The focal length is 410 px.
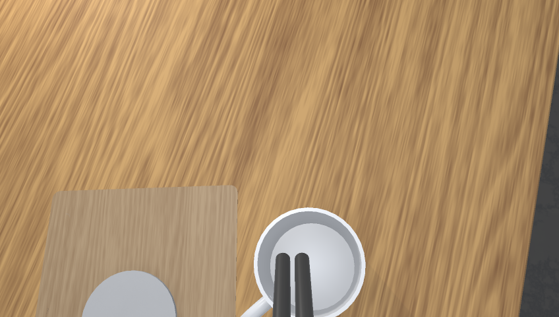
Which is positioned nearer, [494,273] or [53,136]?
[494,273]

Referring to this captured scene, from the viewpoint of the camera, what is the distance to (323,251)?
0.400 metres

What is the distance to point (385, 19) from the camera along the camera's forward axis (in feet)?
1.534

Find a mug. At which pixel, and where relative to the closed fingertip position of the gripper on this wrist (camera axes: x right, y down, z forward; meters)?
(325,254), offset (0.042, 0.066, 0.297)

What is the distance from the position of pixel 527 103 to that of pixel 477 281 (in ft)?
0.625

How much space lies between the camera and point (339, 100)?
0.446 metres

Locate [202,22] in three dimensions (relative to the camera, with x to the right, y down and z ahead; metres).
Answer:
(-0.093, -0.163, 0.493)

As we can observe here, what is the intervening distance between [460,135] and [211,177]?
263mm

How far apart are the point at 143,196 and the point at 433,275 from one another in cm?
30.5

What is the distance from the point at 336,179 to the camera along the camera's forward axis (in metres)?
0.423

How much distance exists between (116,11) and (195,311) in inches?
14.63

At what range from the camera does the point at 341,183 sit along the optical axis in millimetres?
421

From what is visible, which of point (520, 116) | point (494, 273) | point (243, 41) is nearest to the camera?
point (494, 273)

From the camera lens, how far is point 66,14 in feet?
1.699

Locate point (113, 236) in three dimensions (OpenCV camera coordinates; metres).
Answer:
(-0.176, 0.082, 0.431)

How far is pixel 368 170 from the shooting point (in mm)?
422

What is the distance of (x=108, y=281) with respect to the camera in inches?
16.31

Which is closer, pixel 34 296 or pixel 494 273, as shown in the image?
pixel 494 273
